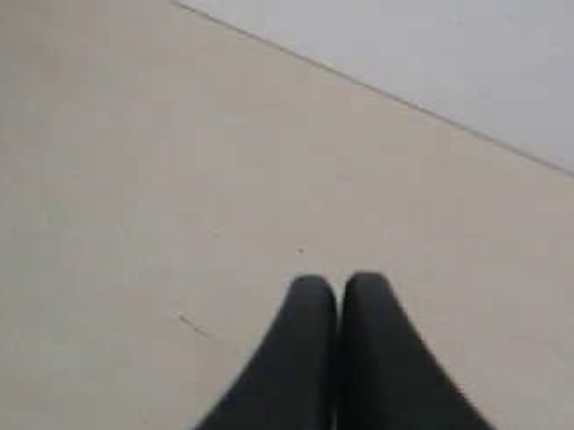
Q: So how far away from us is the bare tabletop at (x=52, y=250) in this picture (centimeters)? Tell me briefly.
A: 54.5 cm, roughly.
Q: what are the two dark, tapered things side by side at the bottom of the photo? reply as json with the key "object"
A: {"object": "gripper fingers"}
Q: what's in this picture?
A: a pair of dark gripper fingers pointing at a plain beige surface with a few small marks on it, with a pale whitish area past its edge.
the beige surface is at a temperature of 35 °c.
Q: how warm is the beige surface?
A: the beige surface is at 35 °c.
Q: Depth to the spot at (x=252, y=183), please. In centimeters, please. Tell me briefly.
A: Close to 61.3 cm.
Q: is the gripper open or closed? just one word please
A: closed
